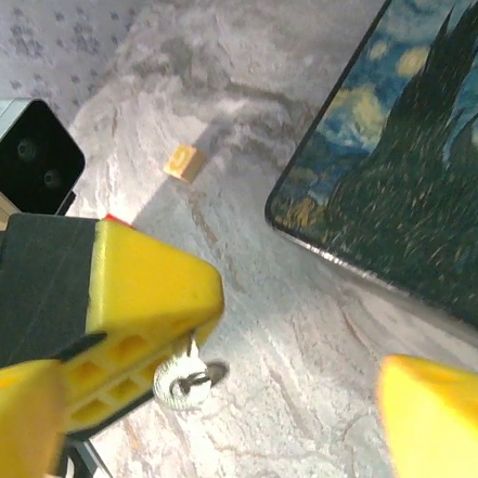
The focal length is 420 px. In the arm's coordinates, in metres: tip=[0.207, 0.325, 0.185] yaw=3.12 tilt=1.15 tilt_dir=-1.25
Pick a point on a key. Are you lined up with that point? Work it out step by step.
Key: pixel (186, 379)
Where the gripper would land if it went straight down: (429, 439)
Offset right in the image ≈ -0.023 m
Offset up in the image ≈ 0.006 m
Image right, in the arm's axes = (cos(yaw), sin(yaw)) = (cos(3.12), sin(3.12)) = (-1.000, 0.022)
Image up, in the arm's axes = (-sin(yaw), cos(yaw)) = (-0.022, -1.000)
Move = offset right · image right + offset up · image up = -0.023 · (-1.000, 0.022) + 0.006 · (-0.022, -1.000) = (0.023, -0.007) m
New position = tip + move = (0.207, 0.325) + (0.023, -0.007) = (0.230, 0.318) m
Distance to move = √(0.023² + (-0.007)²) = 0.024 m
Lined up (within 0.02 m)? 0.024 ≥ 0.02, so no
